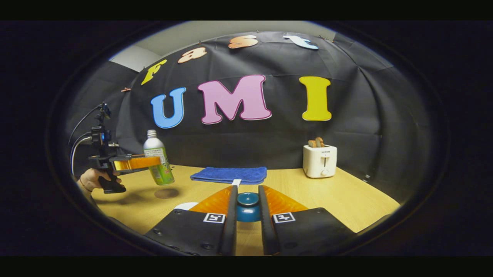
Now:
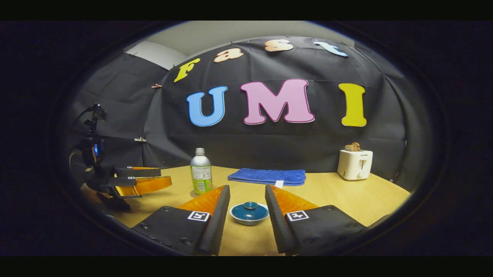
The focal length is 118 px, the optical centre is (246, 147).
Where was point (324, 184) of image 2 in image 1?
[285, 182]
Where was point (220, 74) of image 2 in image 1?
[181, 74]
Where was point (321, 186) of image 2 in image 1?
[280, 185]
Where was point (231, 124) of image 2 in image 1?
[191, 124]
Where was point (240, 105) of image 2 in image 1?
[197, 106]
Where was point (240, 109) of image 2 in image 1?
[198, 110]
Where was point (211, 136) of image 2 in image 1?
[174, 137]
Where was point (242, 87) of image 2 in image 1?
[199, 87]
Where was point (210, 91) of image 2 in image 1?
[171, 93]
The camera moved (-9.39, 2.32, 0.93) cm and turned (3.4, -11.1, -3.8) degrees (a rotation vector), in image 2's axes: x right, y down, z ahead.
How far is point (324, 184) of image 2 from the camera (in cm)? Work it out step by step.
Match in image 1: (285, 182)
Lens distortion: too large to triangulate
Depth ~ 34.5 cm
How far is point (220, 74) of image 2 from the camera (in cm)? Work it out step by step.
Match in image 1: (181, 74)
Lens distortion: too large to triangulate
Depth ~ 53.3 cm
